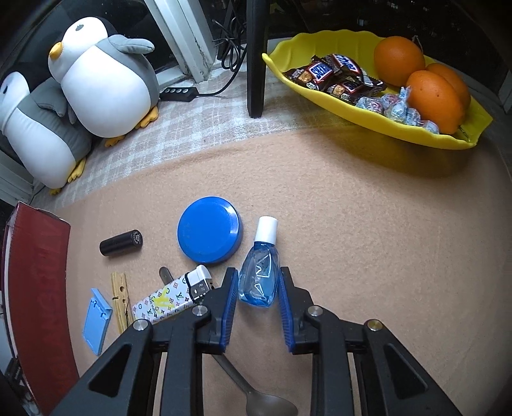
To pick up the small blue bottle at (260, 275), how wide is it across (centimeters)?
2.2 centimeters.
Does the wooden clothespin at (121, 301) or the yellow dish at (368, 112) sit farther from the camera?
The wooden clothespin.
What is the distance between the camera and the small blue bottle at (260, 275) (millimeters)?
118 millimeters.
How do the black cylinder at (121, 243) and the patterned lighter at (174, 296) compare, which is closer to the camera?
The patterned lighter.
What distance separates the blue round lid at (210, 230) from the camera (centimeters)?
13.8 centimeters.
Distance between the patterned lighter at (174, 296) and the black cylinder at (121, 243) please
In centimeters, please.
7.8 centimeters.
